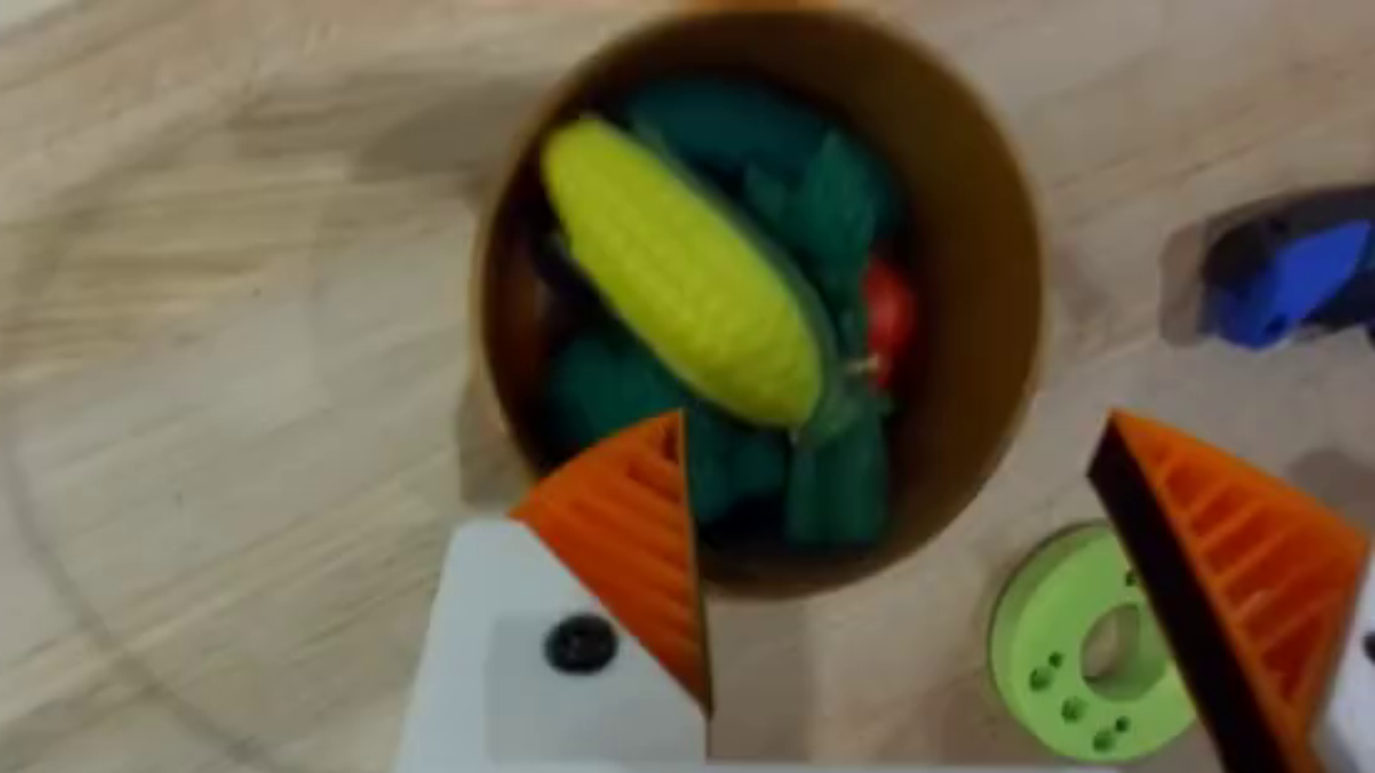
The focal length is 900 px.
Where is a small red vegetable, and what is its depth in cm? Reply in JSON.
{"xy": [886, 314], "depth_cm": 28.6}
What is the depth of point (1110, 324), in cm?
35.0
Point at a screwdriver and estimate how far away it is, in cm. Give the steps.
Position in the image: (1351, 262)
Opposite edges: (1337, 190), (1343, 329)
Apparent span = sqrt((1343 - 1337)**2 + (329 - 190)**2) = 139 px
True span ~ 5.1 cm
Depth = focal length * true span / apparent span = 900 * 5.1 / 139 = 33.0 cm
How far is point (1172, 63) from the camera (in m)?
0.341
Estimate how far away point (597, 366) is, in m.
0.276
